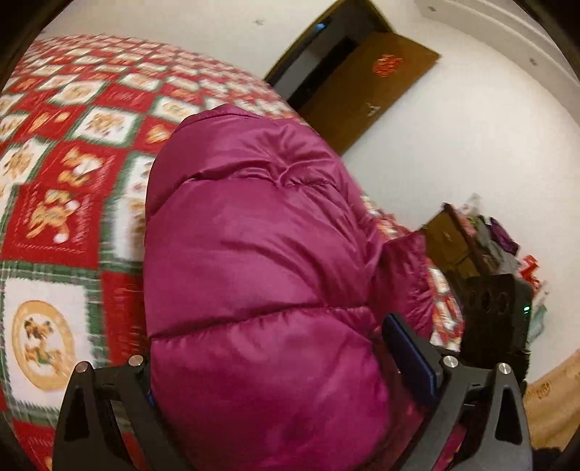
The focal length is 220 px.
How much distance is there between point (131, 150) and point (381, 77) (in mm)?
2490

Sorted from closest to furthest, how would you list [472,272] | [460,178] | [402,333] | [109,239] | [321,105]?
1. [402,333]
2. [109,239]
3. [472,272]
4. [460,178]
5. [321,105]

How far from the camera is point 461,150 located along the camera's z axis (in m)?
1.297

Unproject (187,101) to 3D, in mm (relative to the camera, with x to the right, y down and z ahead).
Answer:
(-205, -289, 327)

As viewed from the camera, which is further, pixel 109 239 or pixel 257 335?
pixel 109 239

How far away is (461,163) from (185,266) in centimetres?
196.5

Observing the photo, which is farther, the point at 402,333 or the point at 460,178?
the point at 460,178

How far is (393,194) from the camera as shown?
5.890 ft

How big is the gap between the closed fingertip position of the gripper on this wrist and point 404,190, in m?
1.925

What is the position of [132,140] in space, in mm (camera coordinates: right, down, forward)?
(-192, -133, 192)

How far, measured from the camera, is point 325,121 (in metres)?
2.216

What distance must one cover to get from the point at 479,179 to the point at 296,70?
301.6 cm

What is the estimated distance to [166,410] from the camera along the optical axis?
0.177 ft

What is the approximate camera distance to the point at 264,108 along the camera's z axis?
22.89 inches

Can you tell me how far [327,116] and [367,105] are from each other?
0.506 m

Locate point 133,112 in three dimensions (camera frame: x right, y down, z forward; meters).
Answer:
(-0.232, -0.202, 0.216)

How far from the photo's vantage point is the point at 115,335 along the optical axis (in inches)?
3.86

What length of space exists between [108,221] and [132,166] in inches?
3.14

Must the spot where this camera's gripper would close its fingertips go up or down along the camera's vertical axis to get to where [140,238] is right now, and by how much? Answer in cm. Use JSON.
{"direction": "up", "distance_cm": 4.5}

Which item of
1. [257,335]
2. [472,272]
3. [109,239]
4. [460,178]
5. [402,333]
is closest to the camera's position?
[257,335]

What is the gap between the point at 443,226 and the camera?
41.97 inches

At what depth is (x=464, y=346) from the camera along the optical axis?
14.3 centimetres

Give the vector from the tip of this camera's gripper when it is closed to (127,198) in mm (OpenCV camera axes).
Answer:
(-148, -82, 26)

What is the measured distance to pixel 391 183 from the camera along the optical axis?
1806 millimetres

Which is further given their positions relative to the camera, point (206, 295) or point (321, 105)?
point (321, 105)

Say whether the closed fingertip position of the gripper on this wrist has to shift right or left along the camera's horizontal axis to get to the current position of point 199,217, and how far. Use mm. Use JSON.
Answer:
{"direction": "left", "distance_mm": 36}

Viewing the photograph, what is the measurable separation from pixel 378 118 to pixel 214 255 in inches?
94.46
